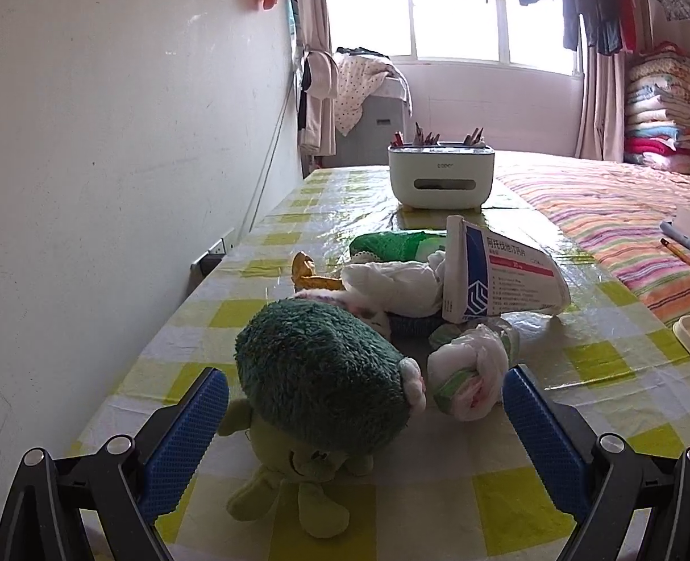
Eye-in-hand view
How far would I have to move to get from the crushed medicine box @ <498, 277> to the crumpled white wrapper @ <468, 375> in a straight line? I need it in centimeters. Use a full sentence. A string stretched from the crushed medicine box @ <498, 277> to the crumpled white wrapper @ <468, 375> would measure 10.0 centimeters.
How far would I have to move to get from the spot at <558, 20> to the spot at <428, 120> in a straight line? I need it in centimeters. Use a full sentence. A string stretched from the spot at <558, 20> to the spot at <428, 120> would measure 159.9 centimeters.
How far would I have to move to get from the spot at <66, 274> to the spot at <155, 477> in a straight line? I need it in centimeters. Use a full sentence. A string stretched from the spot at <66, 274> to the spot at <155, 477> would measure 50.7 centimeters.
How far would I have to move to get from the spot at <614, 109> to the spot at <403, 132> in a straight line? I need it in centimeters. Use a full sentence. A string stretched from the spot at <614, 109> to the spot at <403, 132> would measure 185.9 centimeters.
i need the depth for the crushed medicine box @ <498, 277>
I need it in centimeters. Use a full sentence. Along the camera's viewing axis, the crushed medicine box @ <498, 277> is 25.3 centimeters out.
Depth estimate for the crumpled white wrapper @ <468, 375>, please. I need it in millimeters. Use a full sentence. Measured from the camera, the crumpled white wrapper @ <468, 375> is 188 millimeters away.
